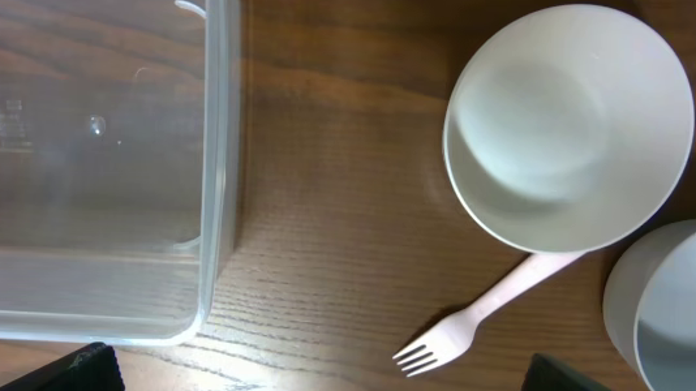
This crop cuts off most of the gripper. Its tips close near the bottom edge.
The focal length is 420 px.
Left of the end effector or right of it, where's the white cup @ 671,284?
Answer:
Right.
Left of the end effector or right of it, where's the white utensil @ 445,342?
Answer:
Right.
Let me know the depth of the white cup @ 671,284.
Answer:
10.3 in.
How far does the hand have to reach forward to get level with the white utensil @ 445,342?
Answer:
5.4 in.
